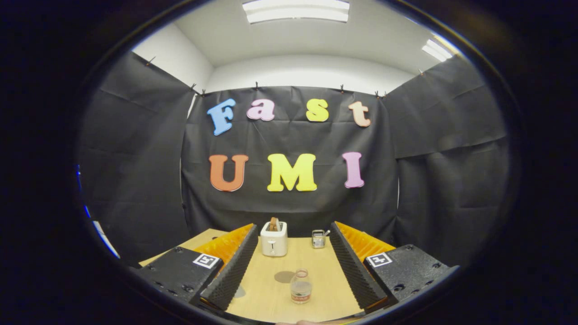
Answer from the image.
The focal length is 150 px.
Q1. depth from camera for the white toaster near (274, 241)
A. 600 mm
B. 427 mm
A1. A.

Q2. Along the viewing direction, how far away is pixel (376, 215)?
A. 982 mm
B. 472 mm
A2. A.

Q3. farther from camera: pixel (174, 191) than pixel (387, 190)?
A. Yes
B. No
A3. B.

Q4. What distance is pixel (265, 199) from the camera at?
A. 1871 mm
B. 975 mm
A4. B.

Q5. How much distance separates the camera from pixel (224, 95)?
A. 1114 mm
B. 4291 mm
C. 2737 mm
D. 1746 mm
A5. A.

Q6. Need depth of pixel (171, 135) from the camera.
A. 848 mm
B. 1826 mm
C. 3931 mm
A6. A.

